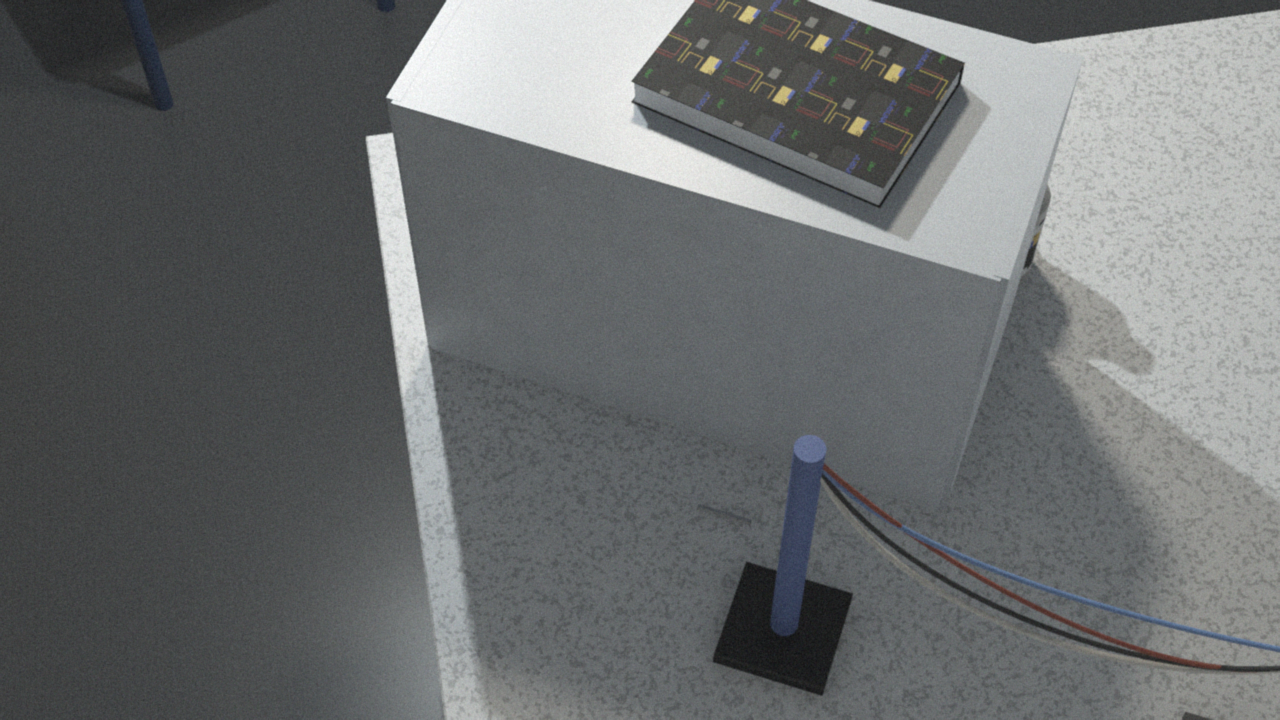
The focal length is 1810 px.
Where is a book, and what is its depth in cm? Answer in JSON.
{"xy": [801, 89], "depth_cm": 135.6}
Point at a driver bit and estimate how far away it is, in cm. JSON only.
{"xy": [724, 514], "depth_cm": 154.4}
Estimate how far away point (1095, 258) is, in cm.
170.9
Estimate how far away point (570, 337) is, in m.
1.55
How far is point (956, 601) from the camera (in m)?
1.35
